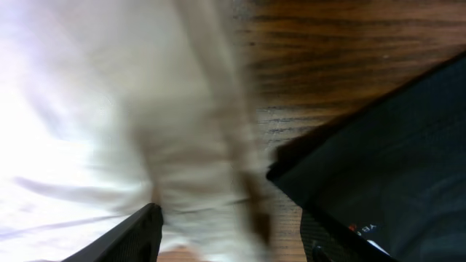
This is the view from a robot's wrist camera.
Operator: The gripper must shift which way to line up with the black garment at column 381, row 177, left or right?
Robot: right
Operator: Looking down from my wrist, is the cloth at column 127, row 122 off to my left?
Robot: yes
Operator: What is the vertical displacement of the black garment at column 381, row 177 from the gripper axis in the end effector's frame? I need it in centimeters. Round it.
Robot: 2 up
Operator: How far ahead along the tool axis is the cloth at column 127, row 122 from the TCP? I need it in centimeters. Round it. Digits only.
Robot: 1
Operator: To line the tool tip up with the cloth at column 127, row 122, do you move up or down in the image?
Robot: up
